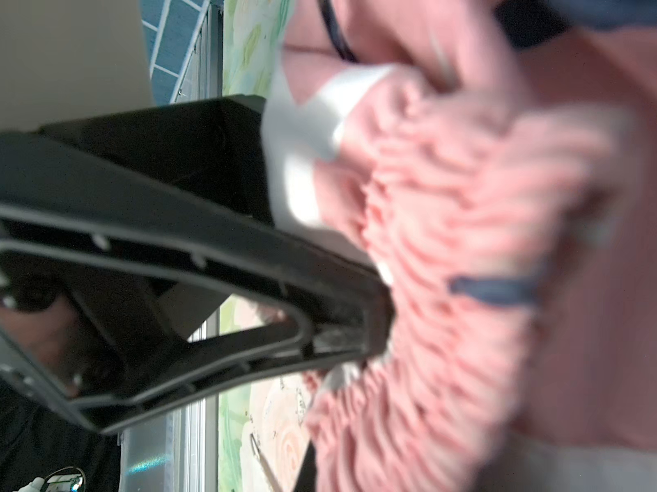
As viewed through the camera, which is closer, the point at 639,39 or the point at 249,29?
the point at 639,39

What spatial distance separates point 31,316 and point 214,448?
211mm

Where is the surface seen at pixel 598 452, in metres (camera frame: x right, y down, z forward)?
(0.062, 0.045, 0.061)

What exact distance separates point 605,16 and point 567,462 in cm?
9.2

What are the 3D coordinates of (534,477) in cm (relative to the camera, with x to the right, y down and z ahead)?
(5.1, 5.4, 6.7)

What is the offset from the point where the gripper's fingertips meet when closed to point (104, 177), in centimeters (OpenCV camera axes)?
(-4.6, -6.5, -4.0)

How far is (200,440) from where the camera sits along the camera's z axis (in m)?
0.240

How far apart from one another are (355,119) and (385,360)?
2.05 inches

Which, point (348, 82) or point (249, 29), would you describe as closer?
point (348, 82)

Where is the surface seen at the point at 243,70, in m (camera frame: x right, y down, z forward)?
(-0.087, -0.168, 0.289)

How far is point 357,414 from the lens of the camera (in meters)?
0.069

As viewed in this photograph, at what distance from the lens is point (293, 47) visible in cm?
6.8

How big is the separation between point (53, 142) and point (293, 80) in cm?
4.8

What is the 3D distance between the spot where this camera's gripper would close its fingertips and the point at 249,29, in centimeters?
33.7

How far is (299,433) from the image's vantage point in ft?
0.460

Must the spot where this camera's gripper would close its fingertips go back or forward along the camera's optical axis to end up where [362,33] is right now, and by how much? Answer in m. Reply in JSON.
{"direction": "back", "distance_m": 0.037}

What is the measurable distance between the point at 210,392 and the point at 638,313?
0.101m

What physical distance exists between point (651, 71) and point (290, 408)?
0.559 ft

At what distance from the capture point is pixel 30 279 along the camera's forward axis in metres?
0.058

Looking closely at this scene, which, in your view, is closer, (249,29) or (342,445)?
(342,445)

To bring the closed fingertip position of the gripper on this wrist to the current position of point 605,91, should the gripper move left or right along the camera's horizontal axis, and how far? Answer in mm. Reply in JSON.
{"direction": "right", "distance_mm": 54}

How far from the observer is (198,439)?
242mm

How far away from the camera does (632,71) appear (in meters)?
0.054

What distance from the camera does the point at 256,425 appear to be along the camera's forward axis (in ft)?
0.574

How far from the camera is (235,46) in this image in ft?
1.052
